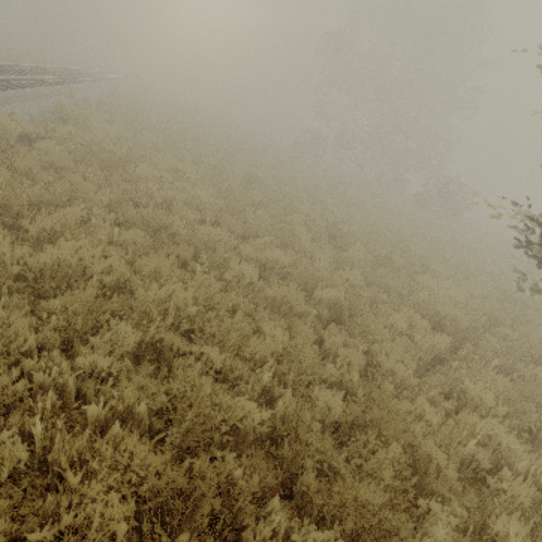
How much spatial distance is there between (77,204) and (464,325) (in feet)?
24.9

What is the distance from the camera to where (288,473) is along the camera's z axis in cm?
424

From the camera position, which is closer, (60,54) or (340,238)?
(340,238)

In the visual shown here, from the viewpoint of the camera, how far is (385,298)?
32.6 ft

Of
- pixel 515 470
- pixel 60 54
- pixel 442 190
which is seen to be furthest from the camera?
pixel 60 54

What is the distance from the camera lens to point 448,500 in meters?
4.69

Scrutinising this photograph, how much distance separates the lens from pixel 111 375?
464 cm

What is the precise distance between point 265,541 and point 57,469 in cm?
153

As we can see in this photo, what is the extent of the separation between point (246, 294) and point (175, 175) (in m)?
6.62

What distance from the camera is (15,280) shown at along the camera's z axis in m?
5.68

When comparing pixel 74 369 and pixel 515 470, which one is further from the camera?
pixel 515 470

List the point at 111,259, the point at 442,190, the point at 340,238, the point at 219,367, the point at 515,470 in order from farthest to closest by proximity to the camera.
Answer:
the point at 442,190
the point at 340,238
the point at 111,259
the point at 515,470
the point at 219,367

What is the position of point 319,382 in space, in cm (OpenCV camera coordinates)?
(59, 137, 599)

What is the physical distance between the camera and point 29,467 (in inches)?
137

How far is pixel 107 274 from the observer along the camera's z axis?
21.0ft

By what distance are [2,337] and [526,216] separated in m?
8.82

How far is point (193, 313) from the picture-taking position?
5.71m

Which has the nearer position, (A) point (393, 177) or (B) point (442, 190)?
(B) point (442, 190)

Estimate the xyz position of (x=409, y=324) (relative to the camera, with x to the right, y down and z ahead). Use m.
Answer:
(2.47, 0.94, 8.73)
